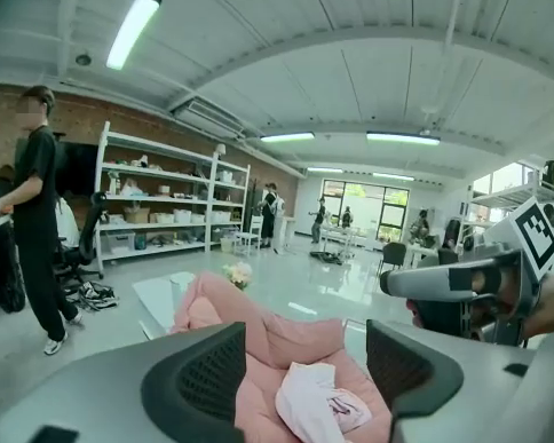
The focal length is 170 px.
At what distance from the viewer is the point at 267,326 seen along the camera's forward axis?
62.2cm

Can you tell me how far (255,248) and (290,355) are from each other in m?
4.05

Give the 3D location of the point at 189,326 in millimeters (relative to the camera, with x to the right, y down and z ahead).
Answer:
(-202, 227, 334)

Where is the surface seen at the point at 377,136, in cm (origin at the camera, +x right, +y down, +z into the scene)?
(171.3, -155.5, 261.9)

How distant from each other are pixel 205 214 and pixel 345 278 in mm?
3271

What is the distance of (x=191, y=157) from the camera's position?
3354mm

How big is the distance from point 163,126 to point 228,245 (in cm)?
290.5

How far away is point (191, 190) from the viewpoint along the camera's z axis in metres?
3.93

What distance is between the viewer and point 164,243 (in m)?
3.29

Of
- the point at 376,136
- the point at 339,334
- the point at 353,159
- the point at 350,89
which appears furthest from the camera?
the point at 353,159

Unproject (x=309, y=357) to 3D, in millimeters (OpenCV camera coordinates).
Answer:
(130, 624, 645)

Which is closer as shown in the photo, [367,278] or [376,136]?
[376,136]

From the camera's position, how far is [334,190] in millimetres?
5678

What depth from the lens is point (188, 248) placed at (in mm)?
3721

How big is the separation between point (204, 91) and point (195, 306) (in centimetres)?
358.9

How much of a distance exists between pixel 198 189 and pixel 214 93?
2094 mm

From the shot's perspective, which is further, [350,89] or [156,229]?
[156,229]

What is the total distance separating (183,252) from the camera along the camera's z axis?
3.48m

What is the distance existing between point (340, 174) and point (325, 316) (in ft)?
16.07

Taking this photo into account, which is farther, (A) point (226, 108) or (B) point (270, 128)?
(B) point (270, 128)

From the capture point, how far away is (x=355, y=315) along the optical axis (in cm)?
189.7

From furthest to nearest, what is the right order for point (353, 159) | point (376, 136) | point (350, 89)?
point (353, 159) > point (376, 136) > point (350, 89)

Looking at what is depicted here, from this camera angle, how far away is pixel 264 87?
2.53 m
